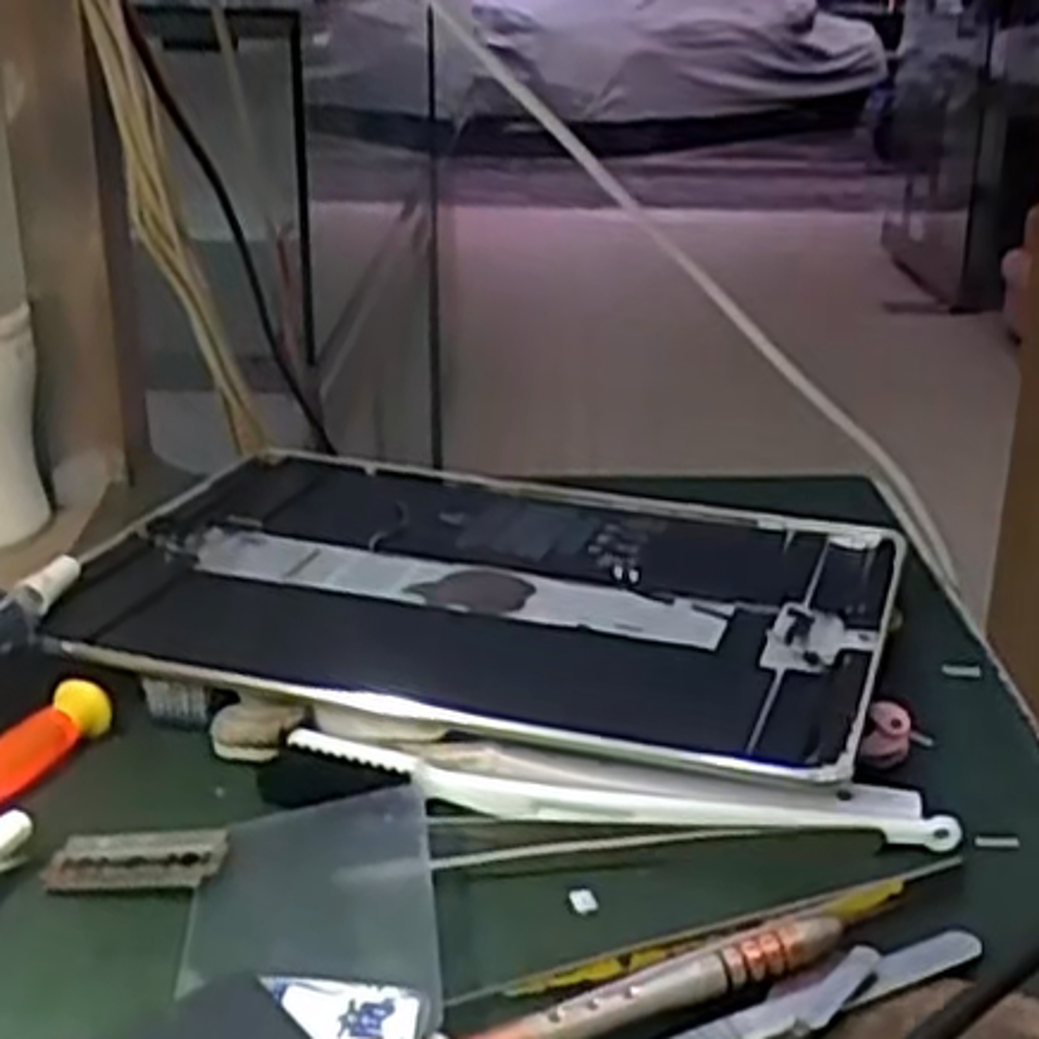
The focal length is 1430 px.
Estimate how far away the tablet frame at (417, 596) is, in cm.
45.5
